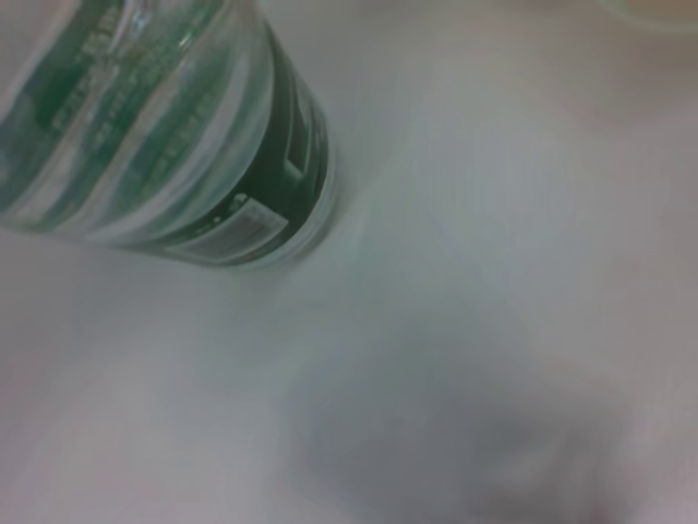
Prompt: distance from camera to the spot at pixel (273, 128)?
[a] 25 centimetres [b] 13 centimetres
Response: b

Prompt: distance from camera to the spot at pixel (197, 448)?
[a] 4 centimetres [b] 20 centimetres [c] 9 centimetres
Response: b

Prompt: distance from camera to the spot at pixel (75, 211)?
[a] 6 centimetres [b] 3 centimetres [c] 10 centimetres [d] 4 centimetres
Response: c

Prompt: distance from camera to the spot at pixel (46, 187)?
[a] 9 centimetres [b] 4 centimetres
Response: a

